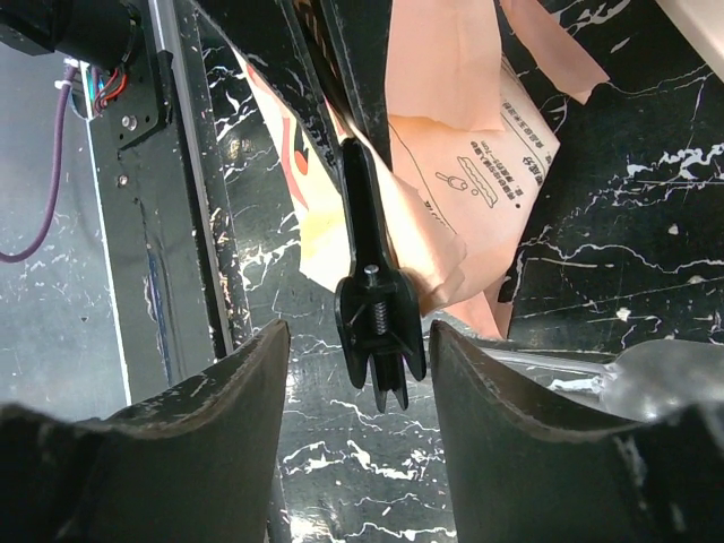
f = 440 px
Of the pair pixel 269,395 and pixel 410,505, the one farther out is pixel 410,505.
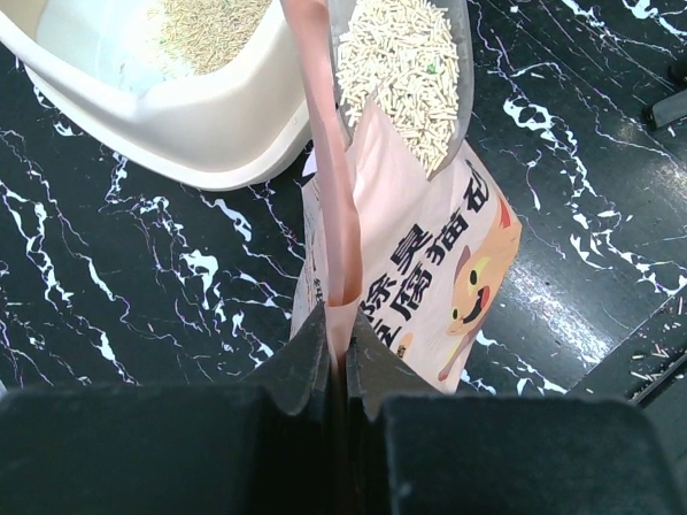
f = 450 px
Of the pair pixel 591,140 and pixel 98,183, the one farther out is pixel 98,183.
